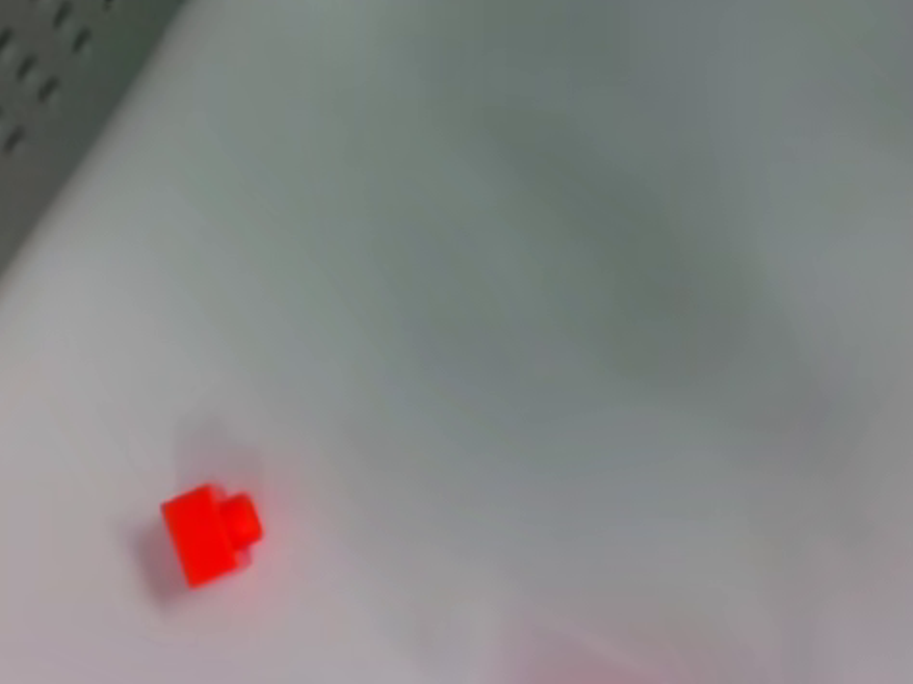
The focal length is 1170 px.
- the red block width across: 1.6 cm
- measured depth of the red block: 21.2 cm
